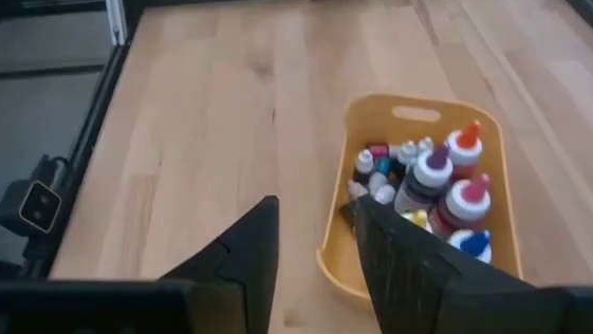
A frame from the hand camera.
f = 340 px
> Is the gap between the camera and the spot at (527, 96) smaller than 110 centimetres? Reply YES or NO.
YES.
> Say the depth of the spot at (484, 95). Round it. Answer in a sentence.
The distance from the camera to the spot at (484, 95) is 46 centimetres.
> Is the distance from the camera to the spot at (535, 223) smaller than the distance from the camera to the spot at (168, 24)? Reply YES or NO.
YES.
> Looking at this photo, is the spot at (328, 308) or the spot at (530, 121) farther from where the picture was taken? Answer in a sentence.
In this photo, of the spot at (328, 308) and the spot at (530, 121), the more distant one is the spot at (530, 121).
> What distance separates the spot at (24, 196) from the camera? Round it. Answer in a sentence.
The z-distance from the camera to the spot at (24, 196) is 32 centimetres.
